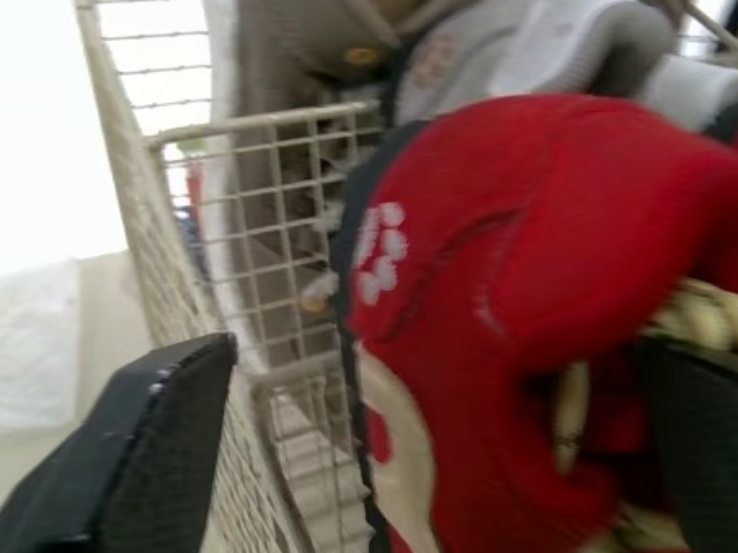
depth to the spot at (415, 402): 92 millimeters.
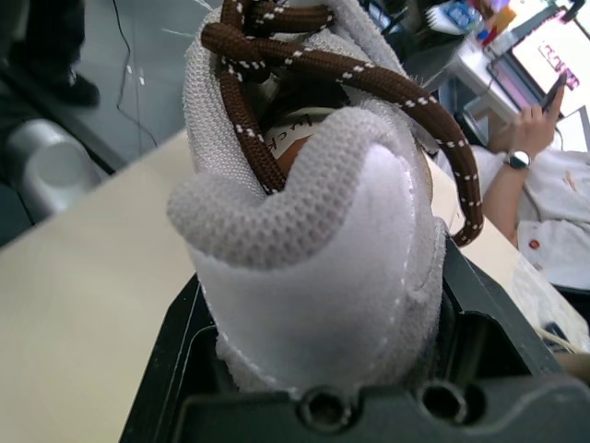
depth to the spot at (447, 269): 70 millimeters.
